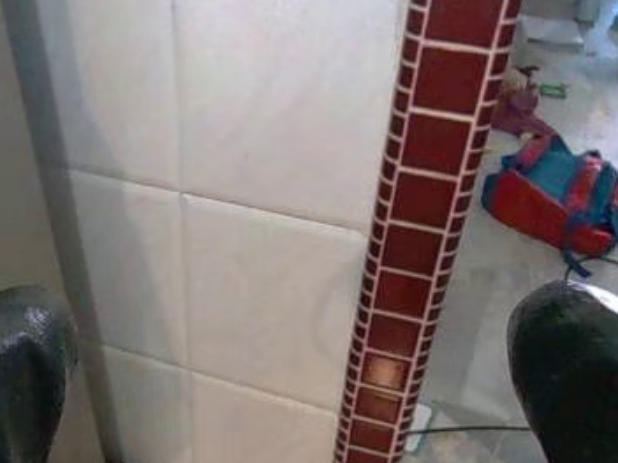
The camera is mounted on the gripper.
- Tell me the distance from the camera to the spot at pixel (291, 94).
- 545 mm
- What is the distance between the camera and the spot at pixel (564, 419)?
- 86 mm
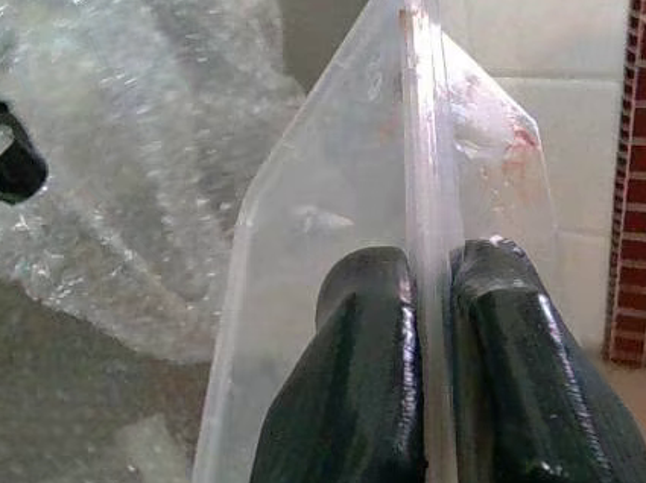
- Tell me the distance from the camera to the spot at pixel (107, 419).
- 316 mm
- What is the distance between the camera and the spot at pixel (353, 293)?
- 77 mm
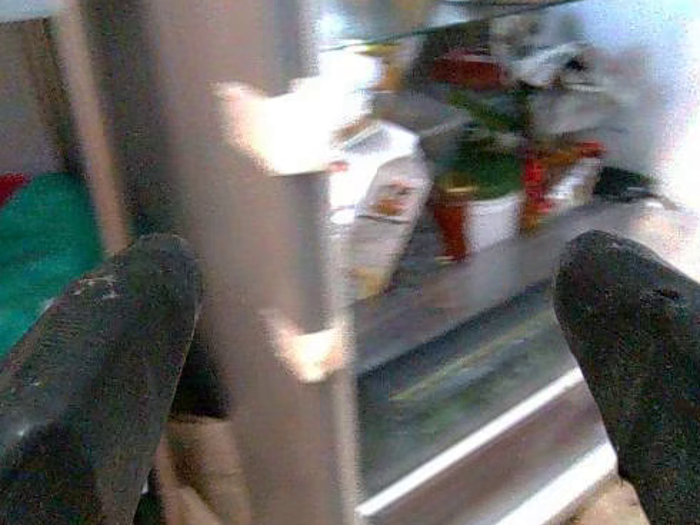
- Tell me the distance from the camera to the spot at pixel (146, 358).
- 76 mm
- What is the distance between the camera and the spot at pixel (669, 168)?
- 681 mm
